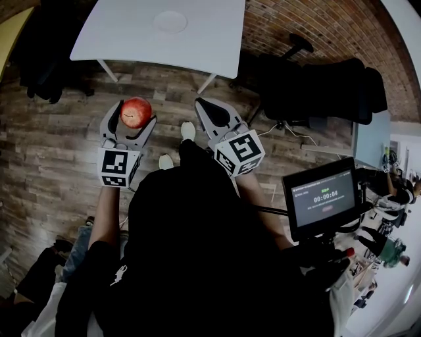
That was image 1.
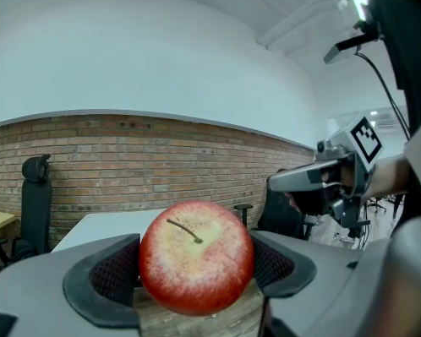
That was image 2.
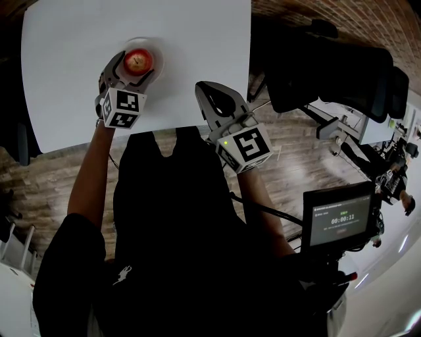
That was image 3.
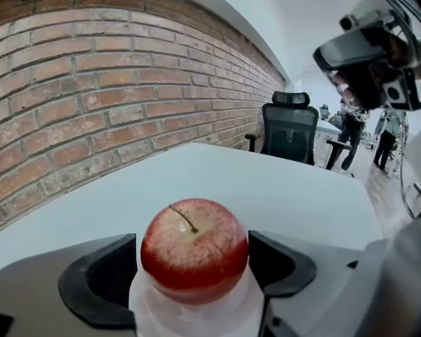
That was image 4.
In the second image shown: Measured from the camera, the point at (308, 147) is 210 cm away.
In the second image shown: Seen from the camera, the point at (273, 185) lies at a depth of 18 cm.
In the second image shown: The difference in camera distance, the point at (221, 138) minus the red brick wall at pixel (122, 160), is 41 cm.
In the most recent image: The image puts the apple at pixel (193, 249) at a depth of 7 cm.
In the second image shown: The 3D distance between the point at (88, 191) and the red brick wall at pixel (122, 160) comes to 31 cm.
